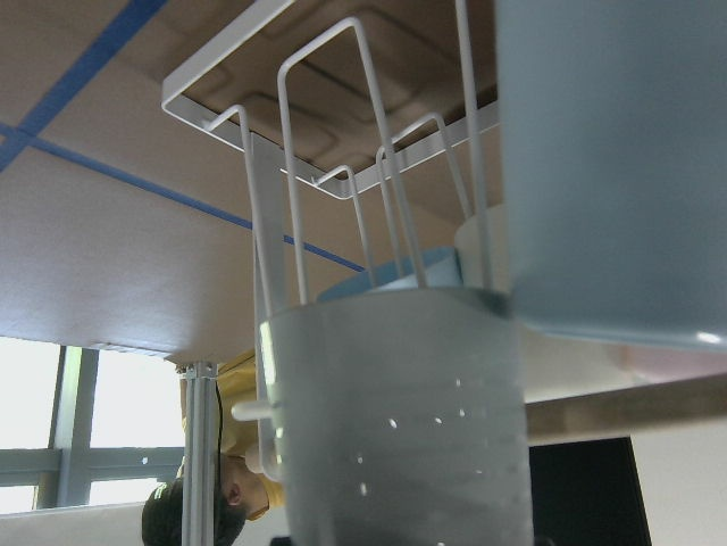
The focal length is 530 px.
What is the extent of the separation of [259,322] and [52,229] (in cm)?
21.5

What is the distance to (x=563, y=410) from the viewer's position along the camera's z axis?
6.22 inches

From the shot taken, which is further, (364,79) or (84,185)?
(84,185)

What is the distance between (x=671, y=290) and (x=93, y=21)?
23.2 centimetres

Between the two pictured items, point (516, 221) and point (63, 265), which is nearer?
point (516, 221)

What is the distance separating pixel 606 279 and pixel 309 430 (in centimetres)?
6.7

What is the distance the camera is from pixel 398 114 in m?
0.28

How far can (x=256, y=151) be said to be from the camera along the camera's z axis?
285mm

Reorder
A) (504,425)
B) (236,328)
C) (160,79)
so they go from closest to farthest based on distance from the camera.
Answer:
(504,425)
(160,79)
(236,328)

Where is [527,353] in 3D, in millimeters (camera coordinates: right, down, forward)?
(64, 32, 206)

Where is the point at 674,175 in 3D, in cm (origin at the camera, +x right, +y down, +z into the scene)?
(5.0, -1.5, 8.5)

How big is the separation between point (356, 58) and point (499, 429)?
0.19 m

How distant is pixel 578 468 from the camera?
0.53 m

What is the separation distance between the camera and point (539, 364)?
203 mm

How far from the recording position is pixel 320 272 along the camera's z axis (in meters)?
0.49

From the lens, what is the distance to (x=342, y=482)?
4.27 inches

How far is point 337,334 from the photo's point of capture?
110 millimetres

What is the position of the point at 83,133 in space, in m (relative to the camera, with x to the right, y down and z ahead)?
(-0.150, -0.073, 0.280)

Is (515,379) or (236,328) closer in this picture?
(515,379)

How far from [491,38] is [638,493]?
0.45 m

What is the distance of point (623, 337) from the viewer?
9.3 cm

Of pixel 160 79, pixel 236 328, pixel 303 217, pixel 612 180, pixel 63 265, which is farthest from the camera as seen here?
pixel 236 328

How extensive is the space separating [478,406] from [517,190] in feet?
0.15
